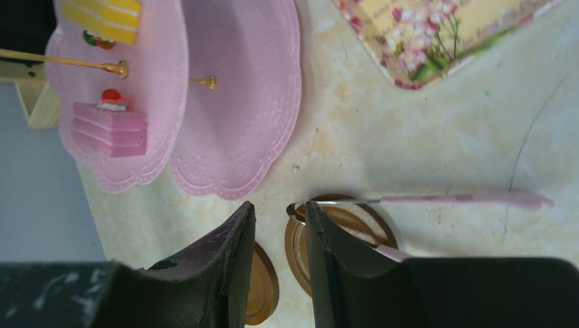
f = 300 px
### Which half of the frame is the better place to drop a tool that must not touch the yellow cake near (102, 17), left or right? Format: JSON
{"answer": "right"}

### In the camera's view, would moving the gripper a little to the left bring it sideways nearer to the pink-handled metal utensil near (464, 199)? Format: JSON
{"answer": "no"}

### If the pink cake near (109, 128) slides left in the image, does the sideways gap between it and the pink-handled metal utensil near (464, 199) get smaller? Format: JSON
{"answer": "no"}

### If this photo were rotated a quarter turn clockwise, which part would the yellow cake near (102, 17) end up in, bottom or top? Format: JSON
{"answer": "top"}

